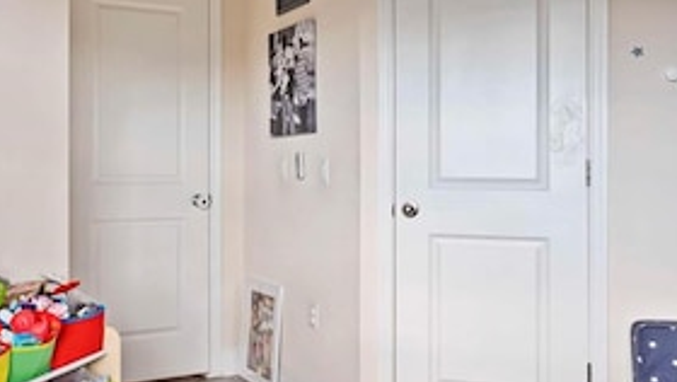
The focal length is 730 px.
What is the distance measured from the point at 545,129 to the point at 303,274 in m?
1.26

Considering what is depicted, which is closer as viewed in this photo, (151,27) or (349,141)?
(349,141)

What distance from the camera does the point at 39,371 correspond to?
6.24 feet

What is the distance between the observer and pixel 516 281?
108 inches

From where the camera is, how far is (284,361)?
3.49m

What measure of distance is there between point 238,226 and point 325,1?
132 centimetres

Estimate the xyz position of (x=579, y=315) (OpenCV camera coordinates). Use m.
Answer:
(0.85, 0.45, 2.69)

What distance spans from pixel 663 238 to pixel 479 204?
0.63 meters

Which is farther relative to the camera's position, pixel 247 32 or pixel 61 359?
pixel 247 32

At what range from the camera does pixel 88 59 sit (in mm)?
3466

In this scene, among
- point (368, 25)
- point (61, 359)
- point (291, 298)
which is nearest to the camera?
point (61, 359)

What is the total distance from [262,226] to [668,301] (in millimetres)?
1871

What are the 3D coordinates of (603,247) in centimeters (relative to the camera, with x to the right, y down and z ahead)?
(93, 20, 265)

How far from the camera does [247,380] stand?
3764mm

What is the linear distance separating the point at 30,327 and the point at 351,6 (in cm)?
177

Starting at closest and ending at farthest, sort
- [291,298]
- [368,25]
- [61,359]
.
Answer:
1. [61,359]
2. [368,25]
3. [291,298]

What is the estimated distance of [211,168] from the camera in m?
3.82

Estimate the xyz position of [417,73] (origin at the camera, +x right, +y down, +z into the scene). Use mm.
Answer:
(294, -450, 2844)

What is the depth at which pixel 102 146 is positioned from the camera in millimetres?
3511

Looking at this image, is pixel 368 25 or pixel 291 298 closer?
pixel 368 25

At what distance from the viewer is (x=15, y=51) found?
2269 mm

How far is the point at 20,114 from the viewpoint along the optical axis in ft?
7.53

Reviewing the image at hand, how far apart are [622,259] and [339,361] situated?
1.18 metres
